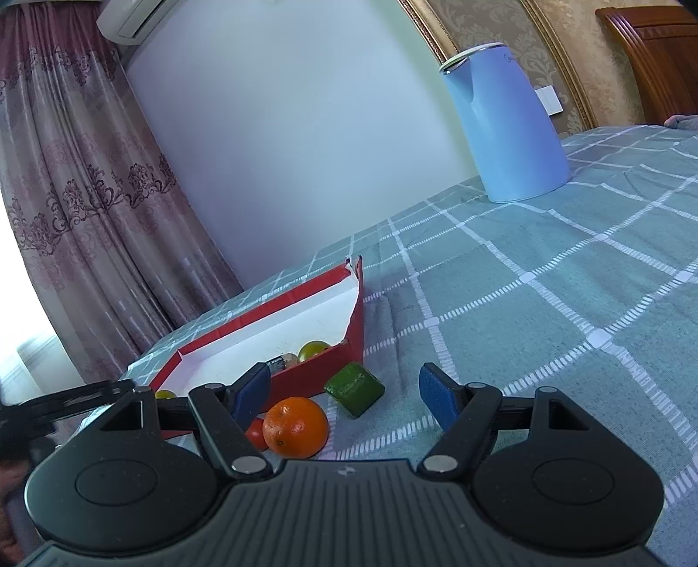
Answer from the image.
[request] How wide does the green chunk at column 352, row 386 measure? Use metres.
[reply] Probably around 0.031 metres.
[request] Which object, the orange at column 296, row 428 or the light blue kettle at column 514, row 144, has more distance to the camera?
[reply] the light blue kettle
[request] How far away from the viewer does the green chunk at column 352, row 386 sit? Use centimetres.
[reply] About 20.1 centimetres from the camera.
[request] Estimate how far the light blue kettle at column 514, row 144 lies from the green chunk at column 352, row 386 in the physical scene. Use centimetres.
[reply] About 38.8 centimetres, straight-line.
